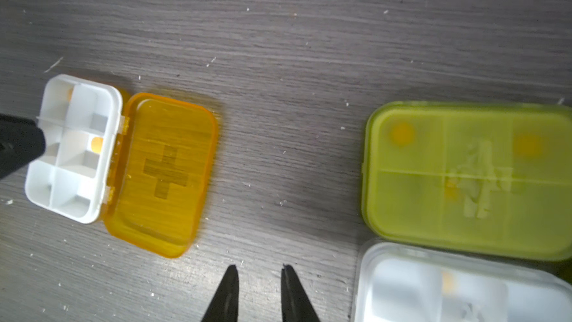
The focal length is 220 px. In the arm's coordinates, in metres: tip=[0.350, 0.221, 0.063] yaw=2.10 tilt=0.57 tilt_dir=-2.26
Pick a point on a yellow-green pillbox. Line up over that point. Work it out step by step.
Yellow-green pillbox: at (474, 177)
Going straight down, the gripper lands at: (284, 239)
Gap right in the picture ~ 0.097 m
Gap up in the picture ~ 0.041 m
Picture right, in the arm's axes = (cos(yaw), sin(yaw)) = (cos(2.10), sin(2.10)) = (-0.505, 0.863)
Picture up, in the arm's axes = (-sin(yaw), cos(yaw)) = (-0.863, -0.505)
Move = gap right * picture right + gap up * picture up = 0.097 * (-0.505, 0.863) + 0.041 * (-0.863, -0.505) = (-0.084, 0.063) m
Goal = tip + move = (0.350, 0.221) + (-0.084, 0.063) = (0.266, 0.284) m
Length of the move = sqrt((-0.084)**2 + 0.063**2) = 0.105 m
Lined up before the move (within 0.02 m)? 0.105 >= 0.02, so no
